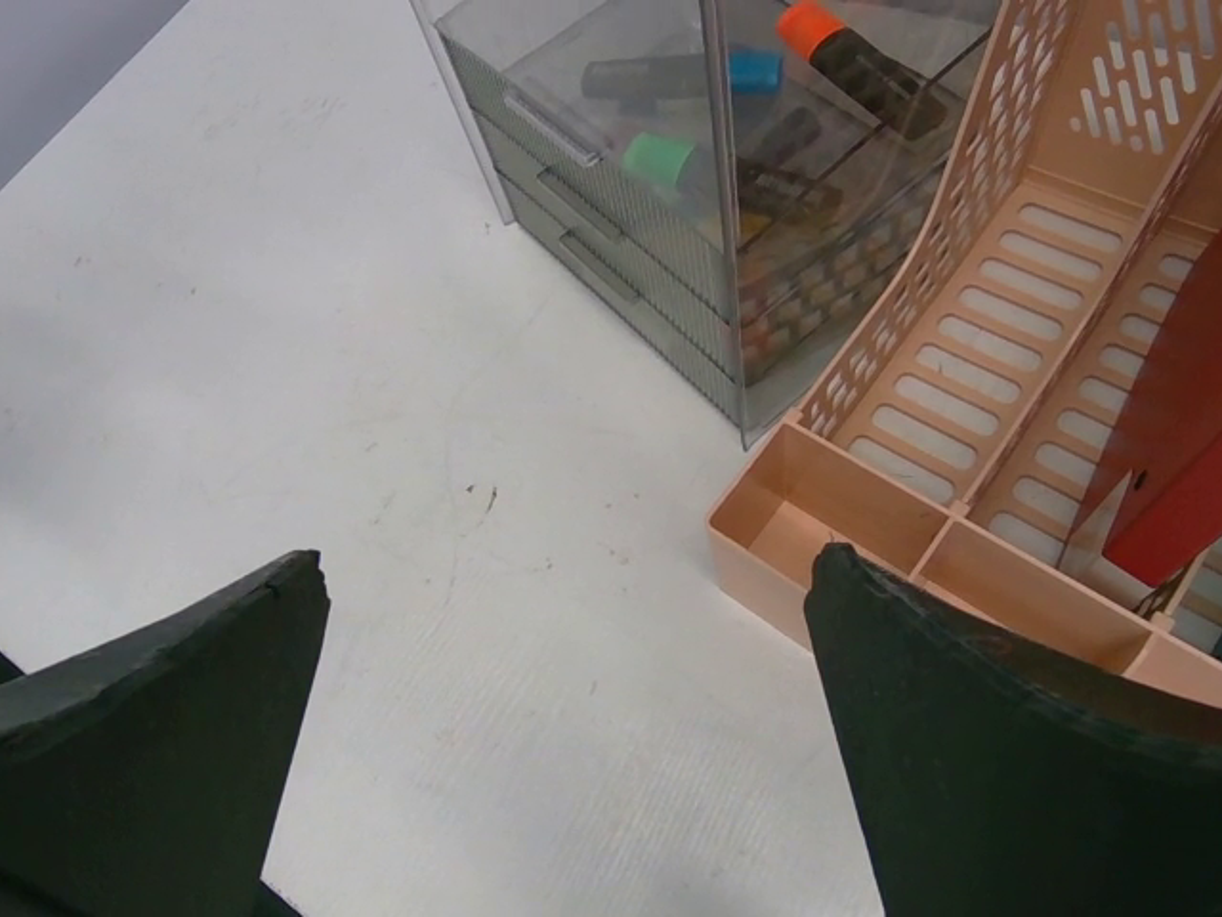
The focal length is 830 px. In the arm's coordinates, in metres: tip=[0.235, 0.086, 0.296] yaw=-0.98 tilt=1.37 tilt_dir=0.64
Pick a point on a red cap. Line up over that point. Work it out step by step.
Red cap: pixel (800, 37)
Going straight down, the gripper lands at: (707, 772)
Offset right in the image ≈ 0.086 m
Offset up in the image ≈ 0.338 m
Image right, in the arm's axes = (cos(yaw), sin(yaw)) = (cos(-0.98), sin(-0.98)) = (0.557, -0.830)
Image up, in the arm's axes = (-sin(yaw), cos(yaw)) = (0.830, 0.557)
Move = offset right · image right + offset up · image up = 0.086 · (0.557, -0.830) + 0.338 · (0.830, 0.557) = (0.328, 0.117) m
Goal = tip + move = (0.235, 0.086) + (0.328, 0.117) = (0.563, 0.203) m
Distance to move = √(0.328² + 0.117²) = 0.348 m
Already lined up (within 0.02 m)? 0.348 ≥ 0.02, so no
